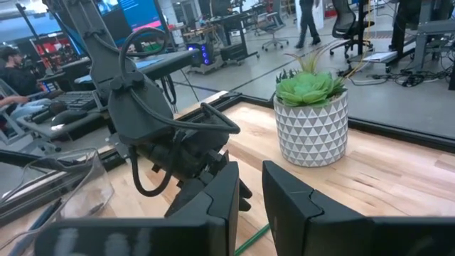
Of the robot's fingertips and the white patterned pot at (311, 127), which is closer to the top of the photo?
The white patterned pot at (311, 127) is closer to the top edge than the robot's fingertips.
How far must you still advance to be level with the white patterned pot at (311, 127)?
About 27.5 centimetres, forward only.
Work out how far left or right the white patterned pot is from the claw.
It comes to 13.1 centimetres right.
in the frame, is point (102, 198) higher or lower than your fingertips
Point (102, 198) is lower in the frame.
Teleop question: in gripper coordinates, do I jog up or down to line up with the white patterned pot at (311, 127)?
The gripper should go down.
